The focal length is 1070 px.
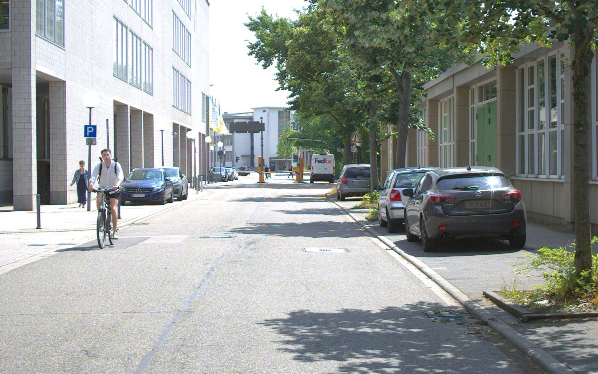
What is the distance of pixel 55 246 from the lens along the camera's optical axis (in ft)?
68.1

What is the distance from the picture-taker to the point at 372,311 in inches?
450

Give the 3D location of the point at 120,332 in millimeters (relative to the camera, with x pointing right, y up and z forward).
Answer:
(-1638, -1367, 9873)

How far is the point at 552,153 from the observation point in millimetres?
27568

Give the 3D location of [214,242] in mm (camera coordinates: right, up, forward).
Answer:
(-1657, -1170, 21302)

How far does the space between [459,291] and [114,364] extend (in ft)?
19.3

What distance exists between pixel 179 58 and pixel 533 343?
70.3 m

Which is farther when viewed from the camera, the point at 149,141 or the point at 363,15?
the point at 149,141

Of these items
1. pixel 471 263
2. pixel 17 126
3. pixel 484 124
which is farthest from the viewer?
pixel 17 126

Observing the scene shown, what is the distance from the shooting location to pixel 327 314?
1118cm

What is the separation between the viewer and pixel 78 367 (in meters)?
8.11

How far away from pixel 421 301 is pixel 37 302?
4.43 metres

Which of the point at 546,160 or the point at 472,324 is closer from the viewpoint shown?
the point at 472,324

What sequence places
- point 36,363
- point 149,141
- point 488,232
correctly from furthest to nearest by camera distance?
1. point 149,141
2. point 488,232
3. point 36,363

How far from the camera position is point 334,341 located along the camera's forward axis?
31.1 ft

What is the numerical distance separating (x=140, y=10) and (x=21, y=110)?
1667 cm

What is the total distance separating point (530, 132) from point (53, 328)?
21737 millimetres

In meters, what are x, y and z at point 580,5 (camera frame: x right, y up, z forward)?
(2.94, 1.83, 11.05)

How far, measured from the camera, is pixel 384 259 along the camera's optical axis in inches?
694

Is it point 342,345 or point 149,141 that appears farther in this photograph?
point 149,141

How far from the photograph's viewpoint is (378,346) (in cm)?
918

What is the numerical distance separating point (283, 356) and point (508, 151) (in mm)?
22621

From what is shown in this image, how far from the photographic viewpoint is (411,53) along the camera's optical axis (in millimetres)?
28322
